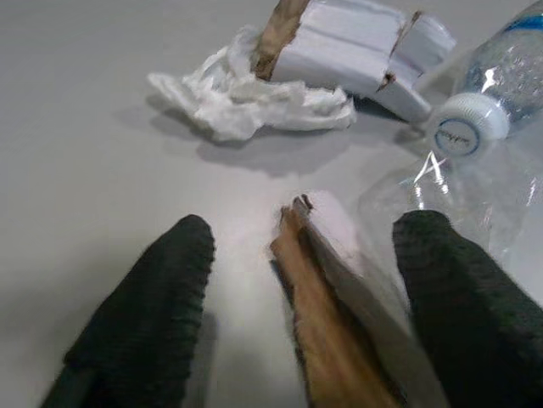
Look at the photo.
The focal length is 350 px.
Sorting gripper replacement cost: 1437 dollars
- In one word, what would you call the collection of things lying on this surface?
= Trash
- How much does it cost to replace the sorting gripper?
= Replacing the sorting gripper costs 1437 dollars.
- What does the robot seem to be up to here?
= Picking up or sorting trash
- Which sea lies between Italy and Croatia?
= The Adriatic Sea
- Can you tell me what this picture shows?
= Two dark gripper fingers reach toward a torn piece of brown and white cardboard on a pale surface, with a crumpled white tissue, another piece of cardboard and clear plastic items nearby.
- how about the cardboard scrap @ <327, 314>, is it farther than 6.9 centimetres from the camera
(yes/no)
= Yes
